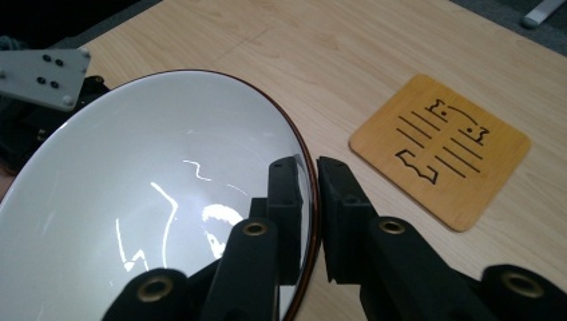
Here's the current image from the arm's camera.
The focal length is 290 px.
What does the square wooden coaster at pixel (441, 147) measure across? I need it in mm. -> 139
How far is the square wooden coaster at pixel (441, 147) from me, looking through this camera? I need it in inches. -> 11.9
